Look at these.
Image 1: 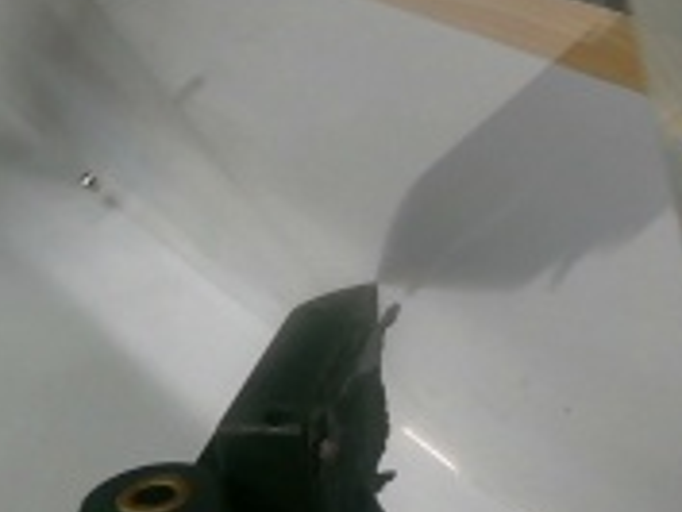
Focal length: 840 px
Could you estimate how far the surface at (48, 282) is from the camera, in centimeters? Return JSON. {"answer_cm": 34.5}
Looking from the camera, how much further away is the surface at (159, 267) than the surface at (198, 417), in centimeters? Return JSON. {"answer_cm": 6.9}
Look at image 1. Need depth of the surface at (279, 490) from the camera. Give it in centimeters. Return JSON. {"answer_cm": 7.2}
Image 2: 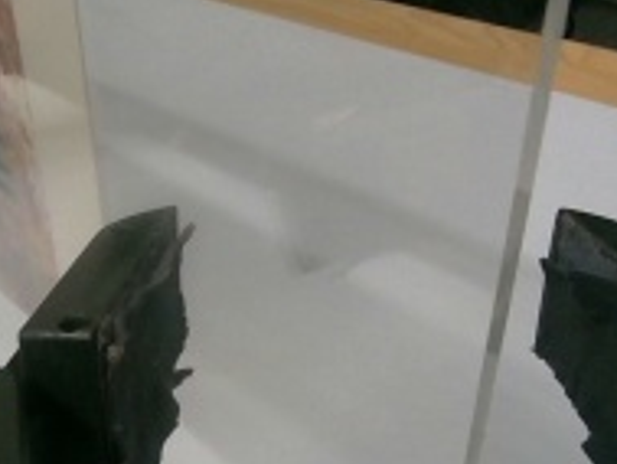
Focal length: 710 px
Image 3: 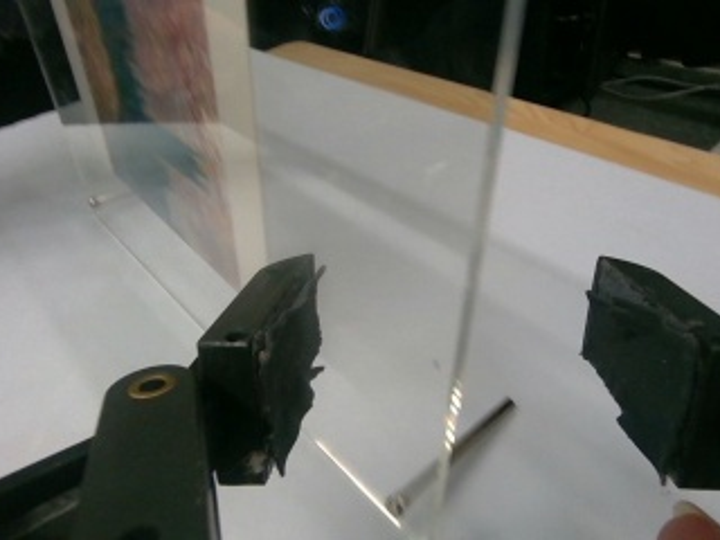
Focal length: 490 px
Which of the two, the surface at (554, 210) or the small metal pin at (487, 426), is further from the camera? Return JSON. {"answer": "surface at (554, 210)"}
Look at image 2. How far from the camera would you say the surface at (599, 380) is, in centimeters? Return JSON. {"answer_cm": 8.7}
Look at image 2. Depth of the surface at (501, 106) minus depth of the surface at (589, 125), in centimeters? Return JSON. {"answer_cm": -25.4}
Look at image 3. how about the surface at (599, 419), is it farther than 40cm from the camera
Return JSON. {"answer": false}
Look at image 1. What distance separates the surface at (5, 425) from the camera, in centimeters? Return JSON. {"answer_cm": 28.6}
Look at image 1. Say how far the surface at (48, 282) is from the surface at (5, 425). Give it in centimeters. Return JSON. {"answer_cm": 7.3}
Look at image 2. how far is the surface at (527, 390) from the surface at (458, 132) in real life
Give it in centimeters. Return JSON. {"answer_cm": 16.6}
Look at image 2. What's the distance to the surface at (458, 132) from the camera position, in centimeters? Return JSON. {"answer_cm": 7.4}
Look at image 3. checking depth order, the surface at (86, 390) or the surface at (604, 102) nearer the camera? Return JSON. {"answer": "surface at (86, 390)"}
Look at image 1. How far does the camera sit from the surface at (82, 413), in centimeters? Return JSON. {"answer_cm": 28.1}
